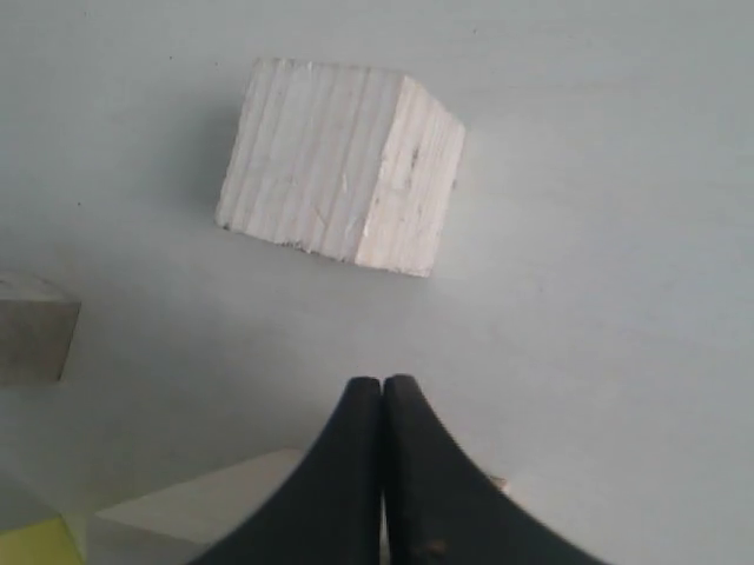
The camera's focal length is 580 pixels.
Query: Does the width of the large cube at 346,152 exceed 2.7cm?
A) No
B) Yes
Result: B
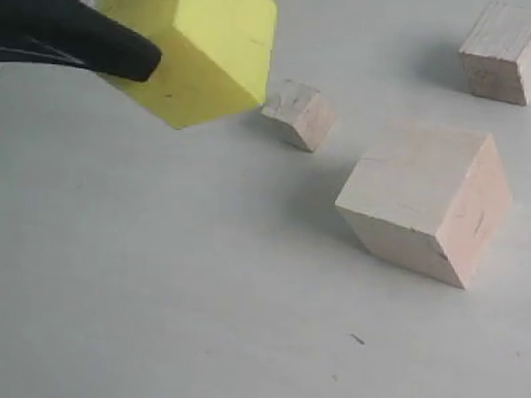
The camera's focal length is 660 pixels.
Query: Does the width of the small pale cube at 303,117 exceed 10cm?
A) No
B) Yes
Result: A
